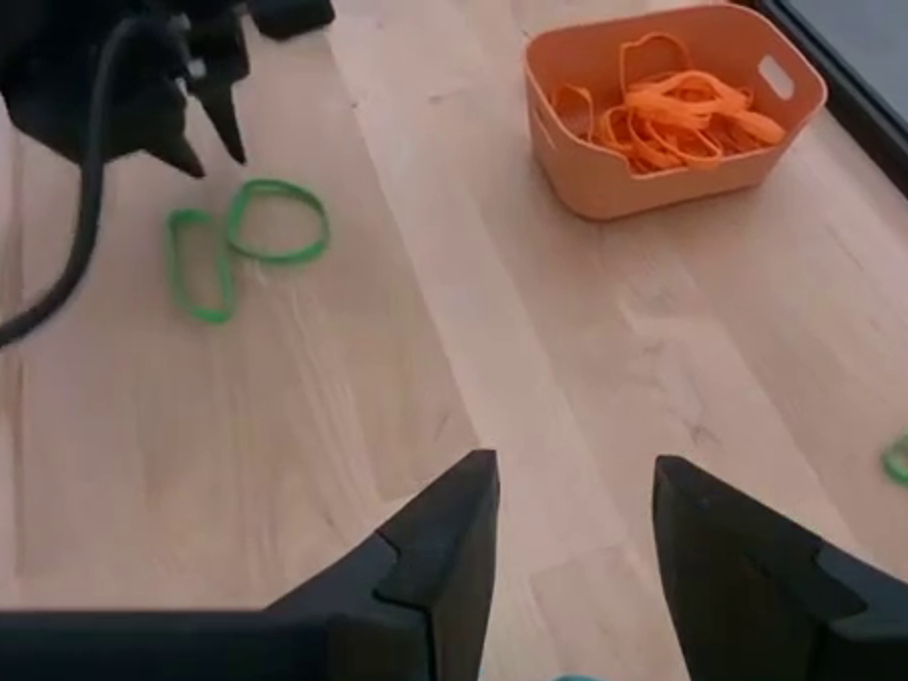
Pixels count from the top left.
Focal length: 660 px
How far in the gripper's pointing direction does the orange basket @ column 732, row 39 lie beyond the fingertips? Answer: Approximately 33.6 centimeters
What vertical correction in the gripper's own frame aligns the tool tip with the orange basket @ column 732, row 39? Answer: Up 10.2 centimeters
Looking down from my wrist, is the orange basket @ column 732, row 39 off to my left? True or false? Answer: False
